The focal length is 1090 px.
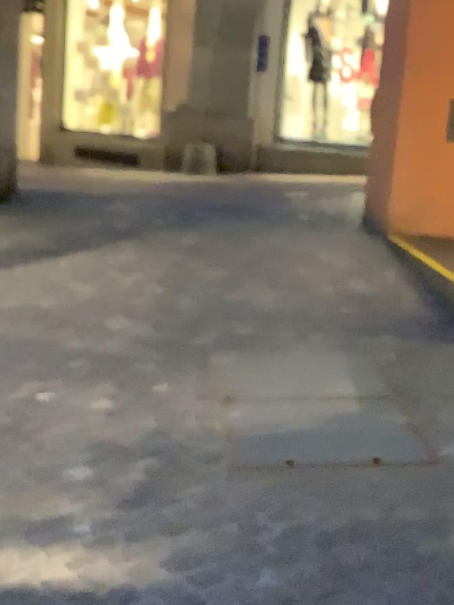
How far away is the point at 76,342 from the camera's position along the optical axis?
16.5ft

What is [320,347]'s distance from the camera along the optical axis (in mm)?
4911

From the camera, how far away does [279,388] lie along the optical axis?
4404mm

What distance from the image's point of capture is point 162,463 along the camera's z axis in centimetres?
364

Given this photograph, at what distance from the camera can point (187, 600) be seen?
2.73m

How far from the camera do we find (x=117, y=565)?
293cm

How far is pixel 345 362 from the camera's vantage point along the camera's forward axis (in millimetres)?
4720
